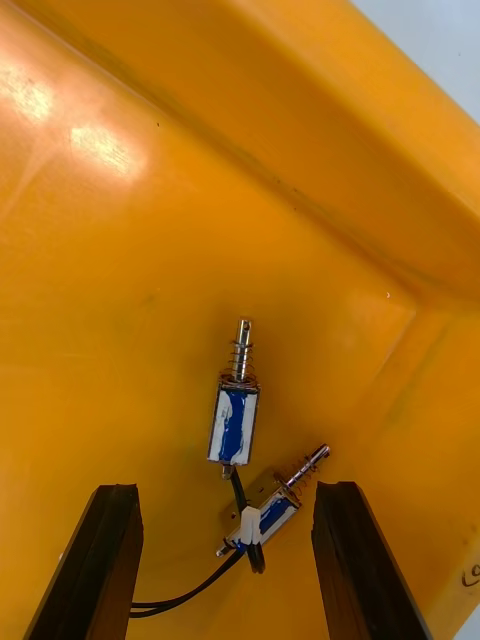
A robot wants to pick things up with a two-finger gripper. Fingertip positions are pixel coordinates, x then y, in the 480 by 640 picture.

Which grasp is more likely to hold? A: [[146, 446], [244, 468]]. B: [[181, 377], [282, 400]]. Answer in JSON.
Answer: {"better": "B", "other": "slips"}

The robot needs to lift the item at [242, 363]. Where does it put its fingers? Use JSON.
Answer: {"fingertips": [[183, 380], [281, 393]]}

